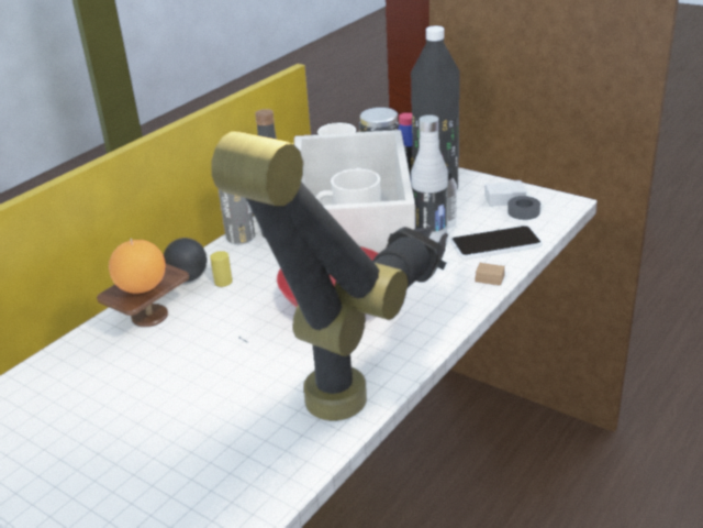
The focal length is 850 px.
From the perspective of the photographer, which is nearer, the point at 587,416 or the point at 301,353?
the point at 301,353

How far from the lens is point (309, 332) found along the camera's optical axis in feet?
3.443

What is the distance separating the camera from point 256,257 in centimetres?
146.8

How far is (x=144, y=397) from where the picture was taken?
1167 millimetres

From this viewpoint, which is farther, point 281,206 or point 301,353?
point 301,353

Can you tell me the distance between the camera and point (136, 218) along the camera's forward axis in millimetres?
1579

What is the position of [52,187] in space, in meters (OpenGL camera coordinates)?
(-0.497, 0.127, -1.407)

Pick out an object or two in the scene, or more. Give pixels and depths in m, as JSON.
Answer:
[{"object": "block", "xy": [490, 274], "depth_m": 1.346}, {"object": "phone", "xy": [495, 242], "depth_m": 1.450}, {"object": "cylinder", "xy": [221, 268], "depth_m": 1.375}, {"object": "box", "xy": [503, 193], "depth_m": 1.564}]

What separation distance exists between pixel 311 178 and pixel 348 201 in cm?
24.0

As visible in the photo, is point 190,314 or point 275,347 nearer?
point 275,347

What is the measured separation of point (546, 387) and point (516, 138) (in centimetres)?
70.1

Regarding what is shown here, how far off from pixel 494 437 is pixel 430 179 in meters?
1.034

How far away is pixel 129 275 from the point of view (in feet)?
4.056

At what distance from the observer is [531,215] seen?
1.521m

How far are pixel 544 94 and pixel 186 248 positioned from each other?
914 mm

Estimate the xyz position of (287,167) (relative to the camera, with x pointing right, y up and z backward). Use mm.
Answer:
(-64, 96, -846)

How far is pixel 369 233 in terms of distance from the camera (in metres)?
1.376

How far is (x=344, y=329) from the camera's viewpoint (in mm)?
1033
